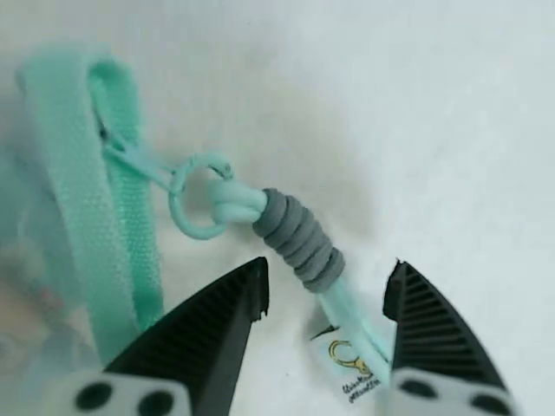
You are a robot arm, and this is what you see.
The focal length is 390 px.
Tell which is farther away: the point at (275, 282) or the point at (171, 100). The point at (275, 282).
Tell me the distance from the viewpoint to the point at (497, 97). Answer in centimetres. 18.3 centimetres.
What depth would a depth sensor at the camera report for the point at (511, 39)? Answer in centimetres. 18.1 centimetres.
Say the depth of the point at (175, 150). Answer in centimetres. 16.2 centimetres.
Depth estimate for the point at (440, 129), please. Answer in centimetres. 17.9 centimetres.
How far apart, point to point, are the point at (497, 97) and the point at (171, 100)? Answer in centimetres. 14.7 centimetres.
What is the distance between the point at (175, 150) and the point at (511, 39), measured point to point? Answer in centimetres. 16.0 centimetres.
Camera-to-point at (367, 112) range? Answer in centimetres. 17.3 centimetres.
